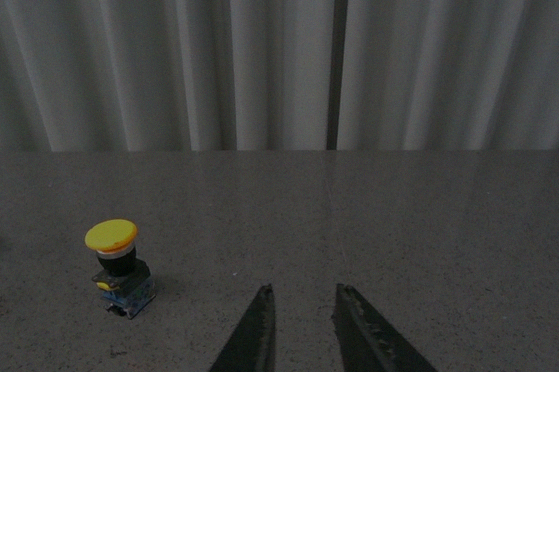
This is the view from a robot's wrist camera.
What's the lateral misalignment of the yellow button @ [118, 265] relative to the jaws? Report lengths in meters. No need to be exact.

Left 0.12 m.

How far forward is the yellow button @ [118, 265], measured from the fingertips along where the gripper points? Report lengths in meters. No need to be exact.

0.16 m.

